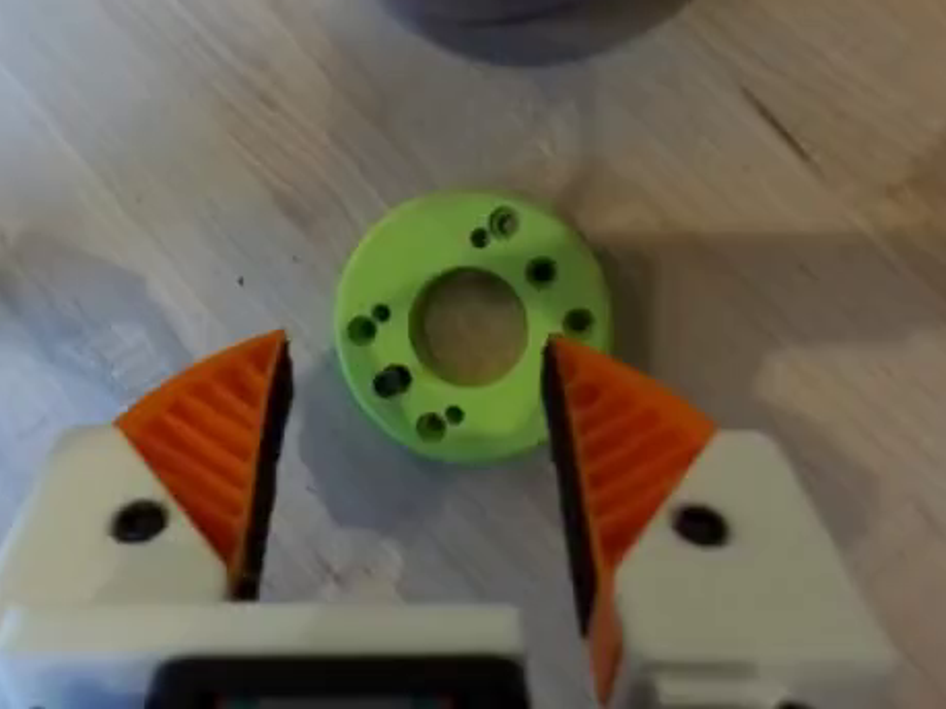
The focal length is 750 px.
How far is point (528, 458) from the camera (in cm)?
25.6
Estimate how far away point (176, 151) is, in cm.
27.6
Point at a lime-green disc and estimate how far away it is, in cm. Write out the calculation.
Position in the image: (454, 231)
Opposite edges: (386, 432), (545, 211)
Size in pixels = √((545 - 386)² + (432 - 211)²) = 272 px
Actual size ≈ 8.7 cm
Depth = focal length × actual size / size in pixels = 750 × 8.7 / 272 = 24.0 cm
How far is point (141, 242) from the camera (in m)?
0.281
